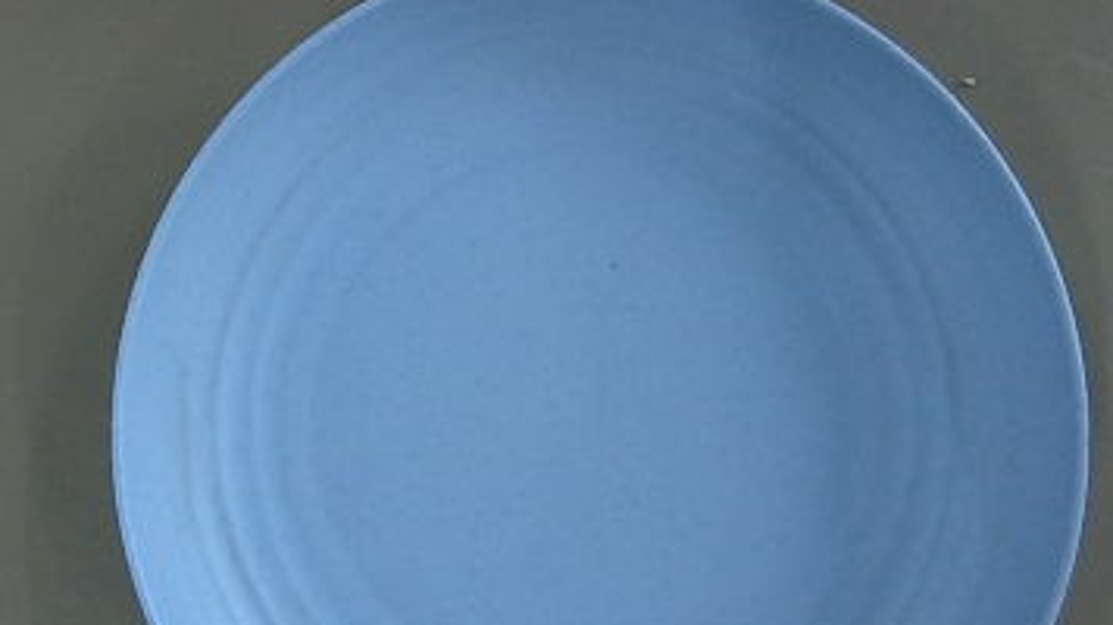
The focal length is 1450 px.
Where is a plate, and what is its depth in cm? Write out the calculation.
Position in the image: (604, 435)
Opposite edges: (114, 439), (1086, 439)
Size in pixels = 1086 - 114 = 972 px
Actual size ~ 22.9 cm
Distance = focal length * actual size / size in pixels = 1450 * 22.9 / 972 = 34.2 cm
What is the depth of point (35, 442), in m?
0.36
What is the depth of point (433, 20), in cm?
34.9
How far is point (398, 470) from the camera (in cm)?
35.8
